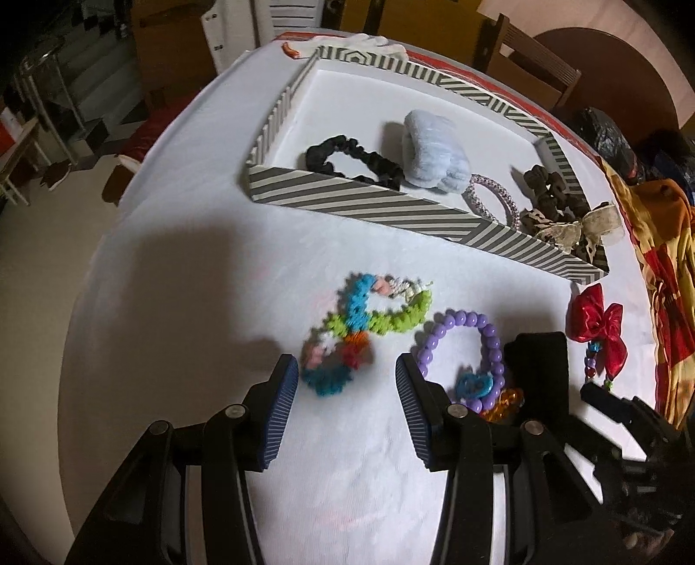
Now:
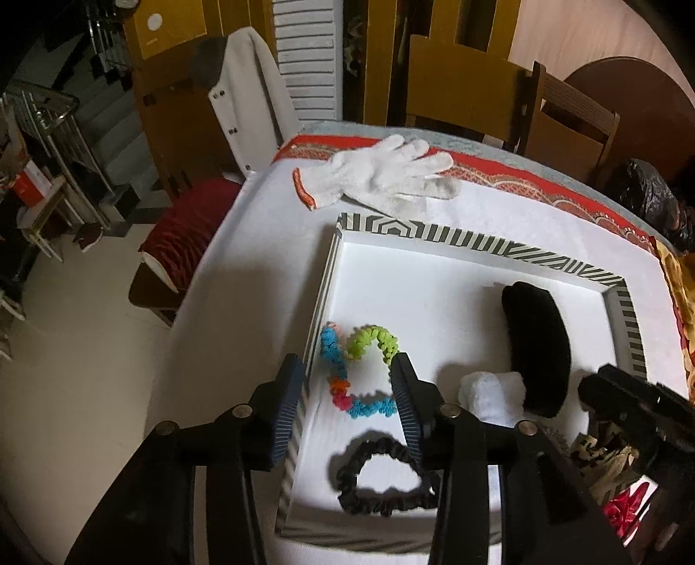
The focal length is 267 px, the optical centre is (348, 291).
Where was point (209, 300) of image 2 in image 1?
[211, 95]
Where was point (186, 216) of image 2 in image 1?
[164, 123]
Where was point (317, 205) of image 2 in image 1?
[300, 56]
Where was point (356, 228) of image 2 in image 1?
[329, 56]
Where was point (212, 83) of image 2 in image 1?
[206, 8]
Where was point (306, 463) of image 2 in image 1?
[278, 159]
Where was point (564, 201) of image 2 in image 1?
[504, 96]
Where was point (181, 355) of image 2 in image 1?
[181, 124]
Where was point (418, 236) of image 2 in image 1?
[371, 63]
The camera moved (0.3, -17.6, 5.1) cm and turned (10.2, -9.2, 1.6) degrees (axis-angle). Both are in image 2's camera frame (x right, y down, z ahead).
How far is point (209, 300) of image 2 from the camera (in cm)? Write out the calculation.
In image 1: (211, 95)
Lens distortion: too large to triangulate
Depth by eye ≈ 20.8 cm
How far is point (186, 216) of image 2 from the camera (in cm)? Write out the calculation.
In image 1: (164, 123)
Lens distortion: too large to triangulate
Depth by eye ≈ 70.4 cm
